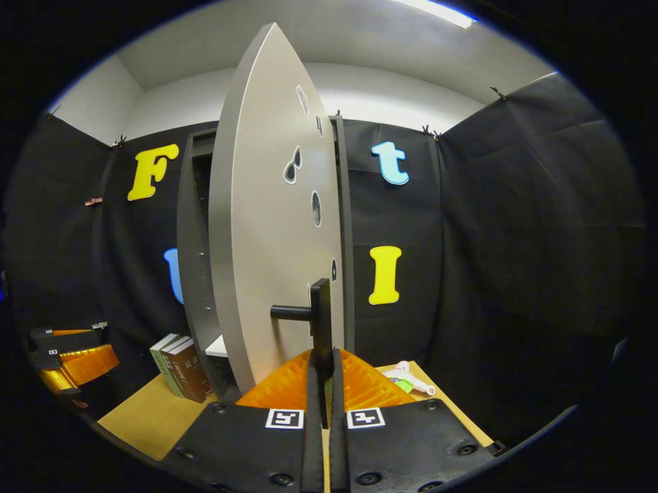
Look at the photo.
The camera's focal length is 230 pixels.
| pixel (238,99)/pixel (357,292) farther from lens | pixel (357,292) |
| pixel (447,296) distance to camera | 91.5 centimetres |
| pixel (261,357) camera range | 10.7 centimetres |
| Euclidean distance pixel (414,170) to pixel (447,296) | 69.8 centimetres |
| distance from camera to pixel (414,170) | 93.4 centimetres |
